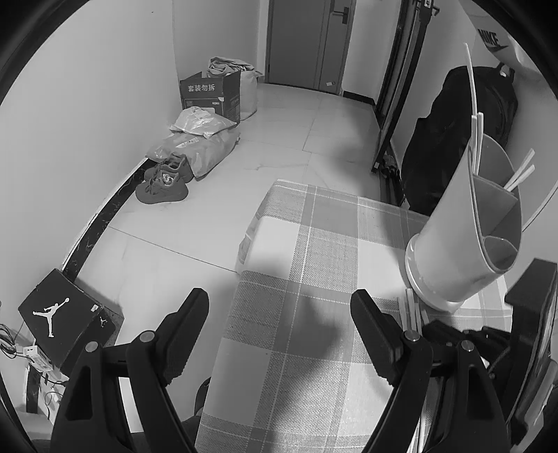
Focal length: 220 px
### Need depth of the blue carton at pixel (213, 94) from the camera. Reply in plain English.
Depth: 35.6 inches.

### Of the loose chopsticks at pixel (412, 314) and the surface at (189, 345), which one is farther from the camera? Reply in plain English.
The loose chopsticks at pixel (412, 314), I'd say.

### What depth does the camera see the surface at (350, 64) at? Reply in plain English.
Approximately 61.6 inches.

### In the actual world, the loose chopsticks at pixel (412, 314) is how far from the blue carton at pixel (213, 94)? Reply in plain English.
Estimated: 47.6 inches.

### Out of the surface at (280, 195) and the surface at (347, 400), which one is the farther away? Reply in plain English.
I'd go with the surface at (280, 195).

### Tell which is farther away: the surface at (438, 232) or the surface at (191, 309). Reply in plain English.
It's the surface at (438, 232).

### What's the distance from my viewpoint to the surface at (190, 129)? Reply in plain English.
Maybe 36.0 inches.

